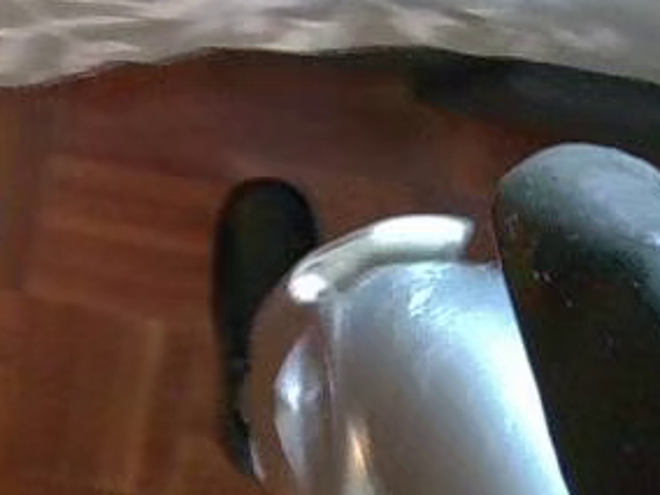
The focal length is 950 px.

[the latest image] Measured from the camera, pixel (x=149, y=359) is 68 cm away.
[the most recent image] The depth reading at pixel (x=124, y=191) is 66 cm.
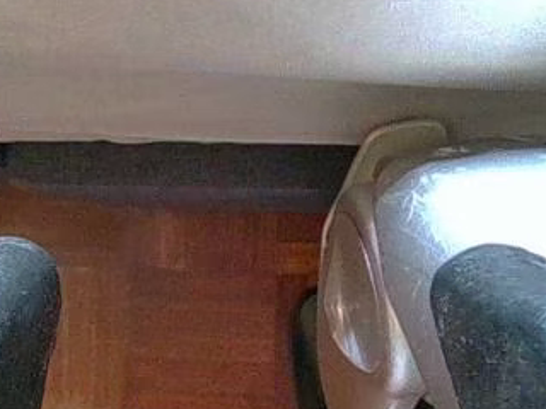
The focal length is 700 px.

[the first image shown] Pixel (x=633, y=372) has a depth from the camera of 8 cm.
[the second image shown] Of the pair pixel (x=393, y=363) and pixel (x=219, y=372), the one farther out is pixel (x=219, y=372).
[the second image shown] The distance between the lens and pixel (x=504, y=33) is 18 cm.
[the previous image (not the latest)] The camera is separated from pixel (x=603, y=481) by 9 cm.
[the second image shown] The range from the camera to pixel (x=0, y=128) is 29 cm.
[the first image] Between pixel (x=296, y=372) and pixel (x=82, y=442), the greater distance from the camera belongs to pixel (x=82, y=442).
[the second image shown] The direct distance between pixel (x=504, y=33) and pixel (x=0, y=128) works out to 20 cm.
